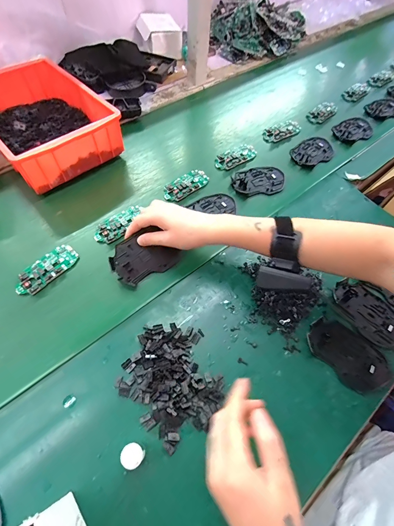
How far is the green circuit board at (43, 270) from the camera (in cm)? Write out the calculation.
Endpoints: (15, 292), (74, 249)
Actual span: about 11.3 cm
Span in the image = sqrt((74 - 15)^2 + (292 - 249)^2) = 73 px
Focal length: about 280 px
Depth = focal length * actual span / span in the image = 280 * 11.3 / 73 = 43.3 cm
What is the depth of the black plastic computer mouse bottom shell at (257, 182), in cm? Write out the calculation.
Endpoints: (230, 184), (284, 179)
Actual span: about 11.0 cm
Span in the image = sqrt((284 - 230)^2 + (184 - 179)^2) = 54 px
Depth = focal length * actual span / span in the image = 280 * 11.0 / 54 = 57.0 cm
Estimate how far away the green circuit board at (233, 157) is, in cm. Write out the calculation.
Endpoints: (215, 166), (254, 149)
Actual span: about 9.2 cm
Span in the image = sqrt((254 - 215)^2 + (166 - 149)^2) = 43 px
Depth = focal length * actual span / span in the image = 280 * 9.2 / 43 = 59.9 cm
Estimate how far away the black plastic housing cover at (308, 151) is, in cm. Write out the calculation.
Endpoints: (292, 160), (331, 144)
Actual span: about 9.3 cm
Span in the image = sqrt((331 - 292)^2 + (160 - 144)^2) = 42 px
Depth = focal length * actual span / span in the image = 280 * 9.3 / 42 = 62.0 cm
